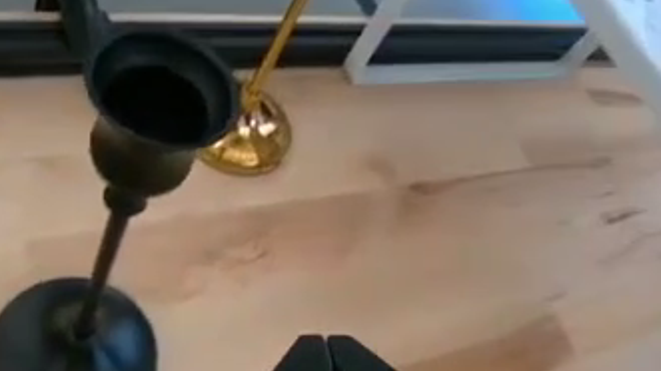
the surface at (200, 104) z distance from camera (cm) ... 14.3
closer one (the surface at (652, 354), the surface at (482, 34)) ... surface at (652, 354)
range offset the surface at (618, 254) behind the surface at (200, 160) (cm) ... 12.5
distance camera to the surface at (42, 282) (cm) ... 25.4
